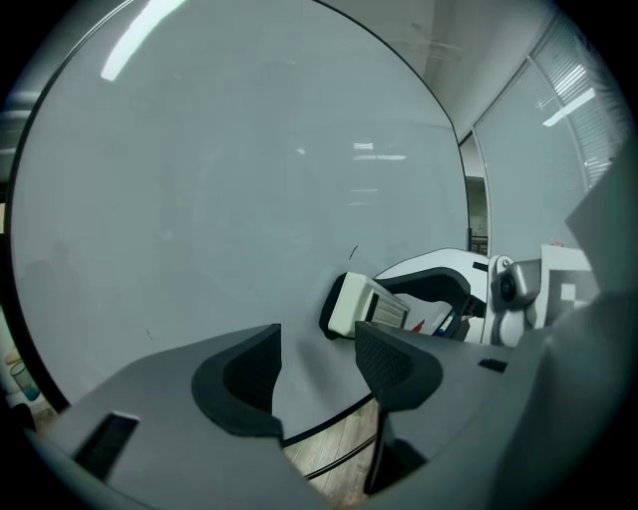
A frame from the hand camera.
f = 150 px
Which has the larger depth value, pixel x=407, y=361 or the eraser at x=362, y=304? The eraser at x=362, y=304
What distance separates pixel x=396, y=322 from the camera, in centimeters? About 14.8 cm
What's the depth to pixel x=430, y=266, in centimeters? About 11.7 cm
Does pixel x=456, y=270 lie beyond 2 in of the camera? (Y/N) Y
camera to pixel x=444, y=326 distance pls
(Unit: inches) About 13.2 in
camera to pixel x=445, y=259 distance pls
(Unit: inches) About 4.3 in
